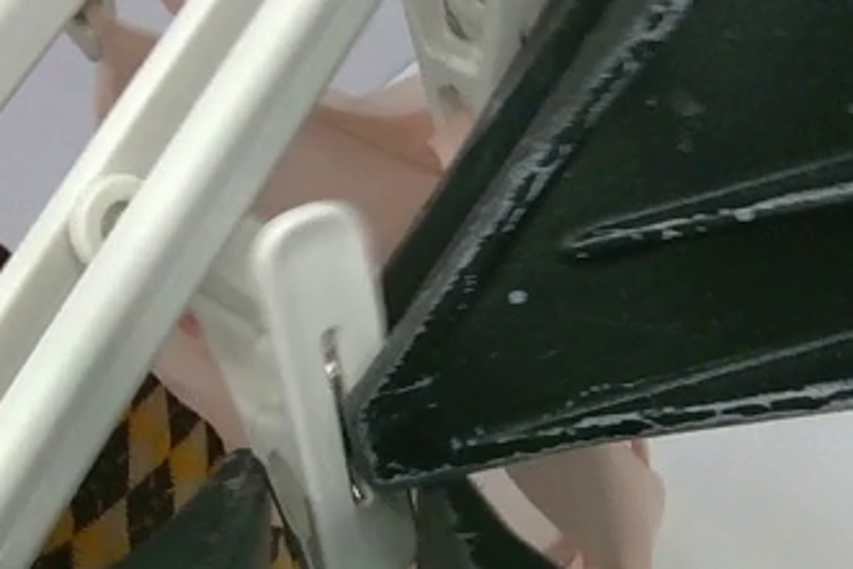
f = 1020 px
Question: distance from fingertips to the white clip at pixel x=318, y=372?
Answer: 2.5 cm

